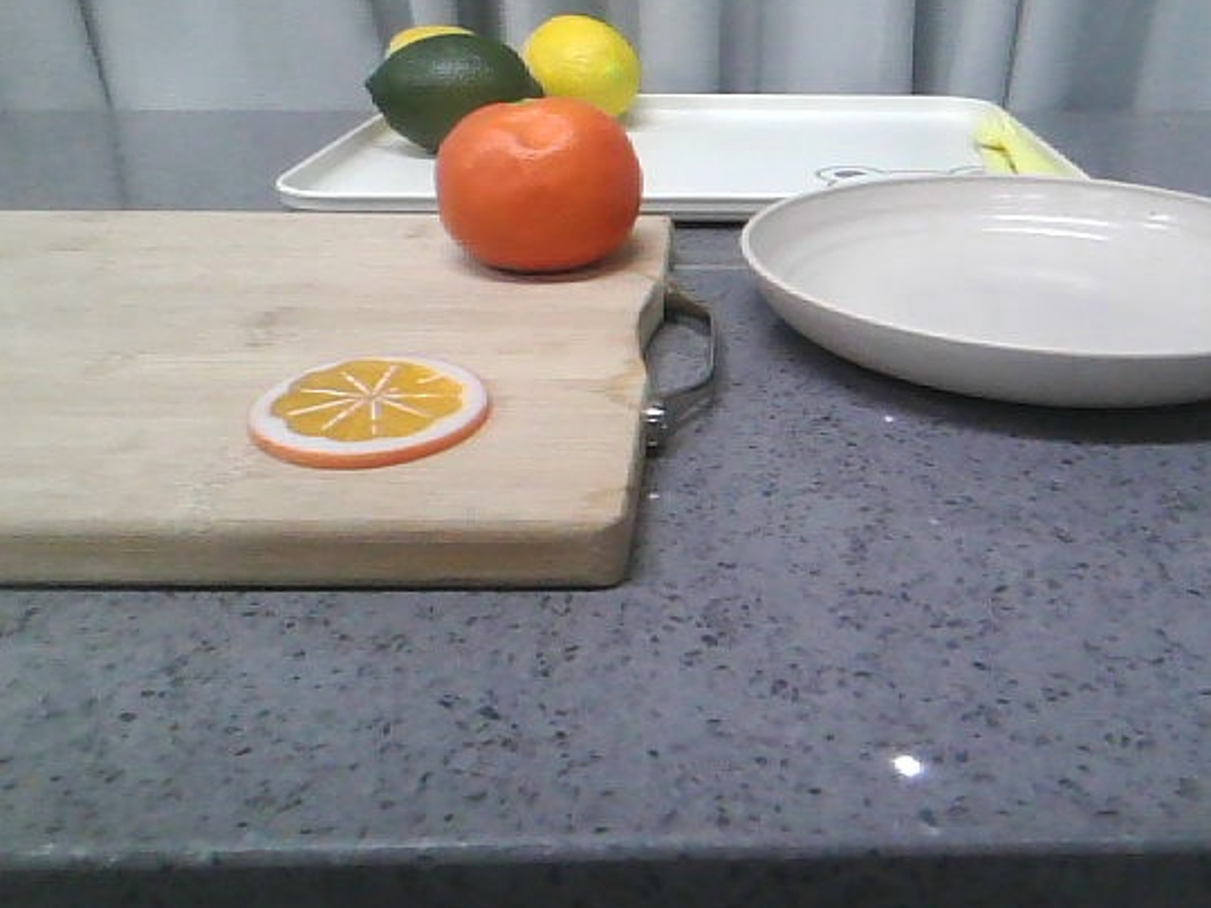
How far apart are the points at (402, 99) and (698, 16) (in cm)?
24.4
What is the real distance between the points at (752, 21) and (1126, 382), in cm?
58.9
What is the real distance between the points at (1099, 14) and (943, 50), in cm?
11.3
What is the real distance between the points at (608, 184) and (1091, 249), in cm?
19.9
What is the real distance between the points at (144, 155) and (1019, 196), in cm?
62.3
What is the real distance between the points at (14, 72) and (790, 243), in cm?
60.8
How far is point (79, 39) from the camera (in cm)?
73.3
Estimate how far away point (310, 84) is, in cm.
74.9
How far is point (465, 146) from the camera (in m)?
0.358
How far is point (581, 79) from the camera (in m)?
0.646
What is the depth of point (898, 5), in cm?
73.5
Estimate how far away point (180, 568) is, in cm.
23.4
